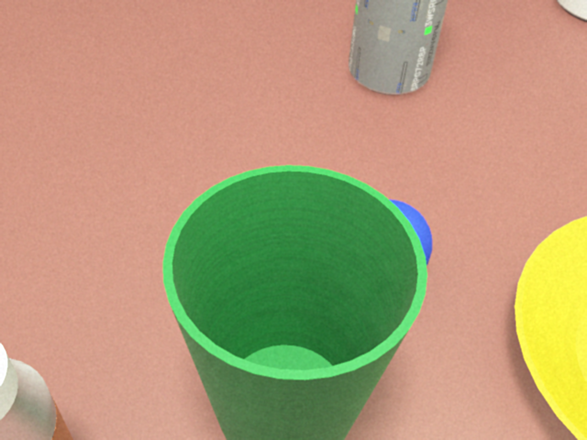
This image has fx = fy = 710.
<question>Is pixel (386, 186) in front of the cup near (293, 298), as seen from the camera?</question>
<answer>No</answer>
<question>Who's farther from the camera here, pixel (1, 368) or pixel (299, 349)?</question>
<answer>Pixel (299, 349)</answer>
<question>Please determine whether pixel (420, 267) is closer to the camera than pixel (446, 37).</question>
<answer>Yes</answer>
<question>In this picture, how far from the camera is pixel (363, 306)? Answer in cm.</question>
<answer>28.0 cm</answer>
<question>Measure how far pixel (363, 306) and the cup near (293, 298) are from each other. Answer in cm.</question>
<answer>3.6 cm</answer>
<question>what depth is pixel (336, 181) at
Answer in cm.</question>
<answer>25.5 cm</answer>
